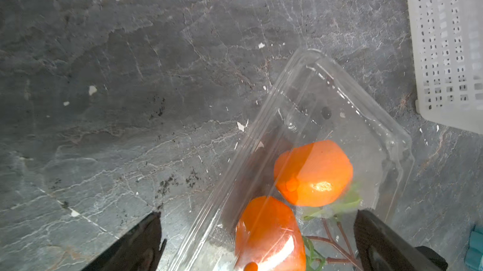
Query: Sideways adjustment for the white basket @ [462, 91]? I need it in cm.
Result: right: 23.3 cm
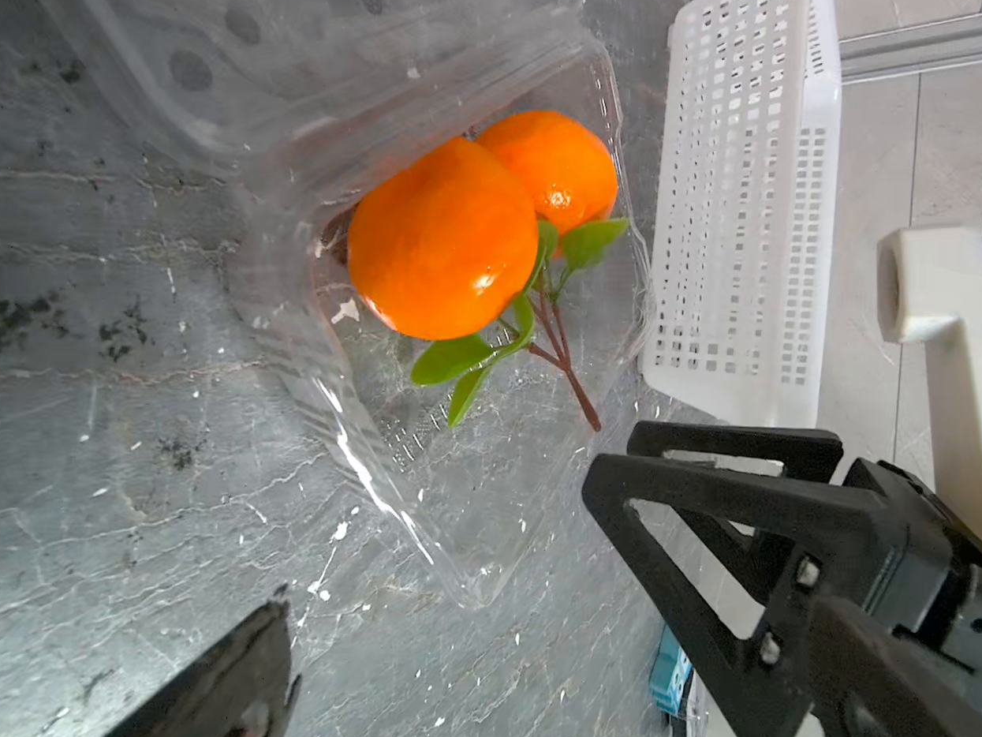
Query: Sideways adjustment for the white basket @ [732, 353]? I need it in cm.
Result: right: 11.3 cm
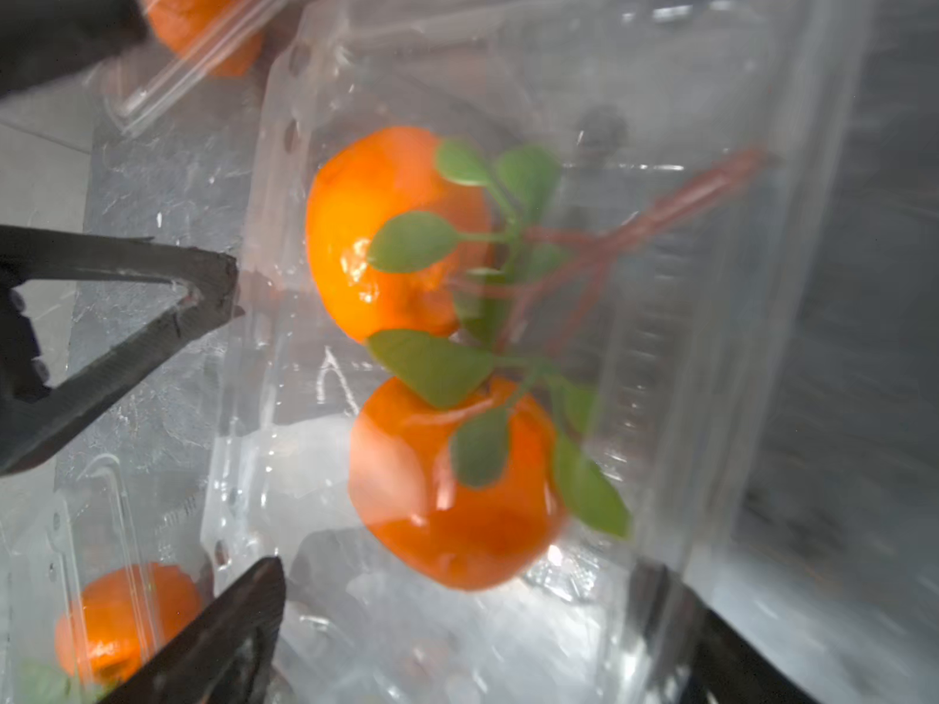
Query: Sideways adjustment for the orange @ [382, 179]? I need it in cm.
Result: left: 2.4 cm
